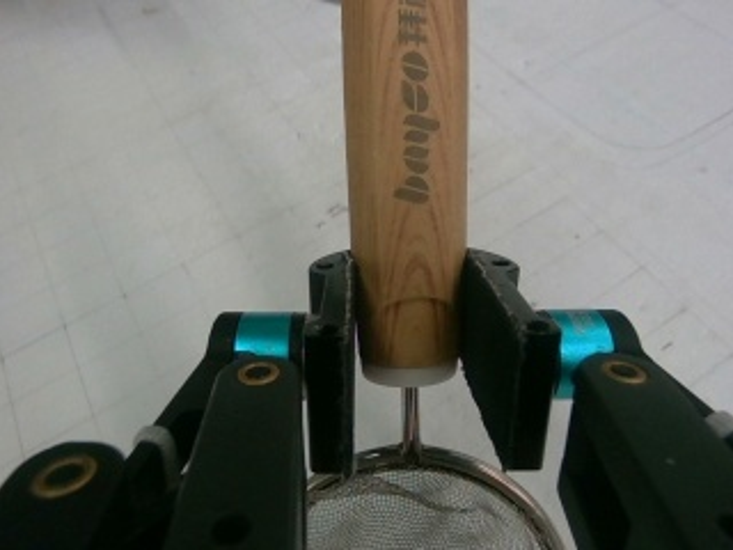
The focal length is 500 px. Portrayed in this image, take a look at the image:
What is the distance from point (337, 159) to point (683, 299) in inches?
5.59

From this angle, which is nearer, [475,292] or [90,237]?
[475,292]

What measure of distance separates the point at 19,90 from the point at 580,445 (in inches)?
12.04

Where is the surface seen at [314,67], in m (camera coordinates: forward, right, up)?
(0.249, -0.026, 0.104)

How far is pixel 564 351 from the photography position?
2.97 inches

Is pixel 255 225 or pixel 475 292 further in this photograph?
pixel 255 225

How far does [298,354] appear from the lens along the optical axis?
0.077 metres

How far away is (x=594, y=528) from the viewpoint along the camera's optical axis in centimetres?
6.6

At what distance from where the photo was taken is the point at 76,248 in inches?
7.87

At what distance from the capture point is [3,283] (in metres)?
0.194

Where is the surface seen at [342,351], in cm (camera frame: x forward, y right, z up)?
(7.5, -0.4, -1.1)

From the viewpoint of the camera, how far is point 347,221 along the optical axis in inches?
7.81

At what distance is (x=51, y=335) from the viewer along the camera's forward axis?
7.09 inches

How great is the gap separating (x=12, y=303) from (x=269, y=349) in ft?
0.538

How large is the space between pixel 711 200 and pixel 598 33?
110mm

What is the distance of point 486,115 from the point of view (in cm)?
22.6

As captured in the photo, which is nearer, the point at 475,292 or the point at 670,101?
the point at 475,292

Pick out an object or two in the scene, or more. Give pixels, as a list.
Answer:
- wooden handle (404, 173)
- wire mesh bowl (411, 516)
